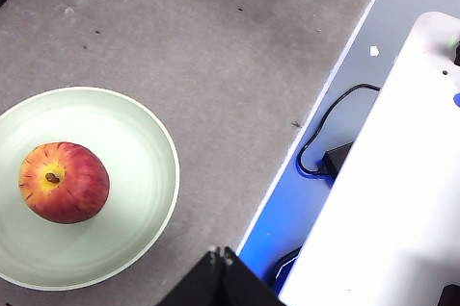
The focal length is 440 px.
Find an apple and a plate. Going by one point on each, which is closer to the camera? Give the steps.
Apple: at (64, 182), depth ≈ 37.0 cm
Plate: at (127, 192), depth ≈ 41.7 cm
Compare the depths: 37.0 < 41.7
Closer to the camera: apple
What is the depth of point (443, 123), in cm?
45.4
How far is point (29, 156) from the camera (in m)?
0.388
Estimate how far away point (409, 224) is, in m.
0.413
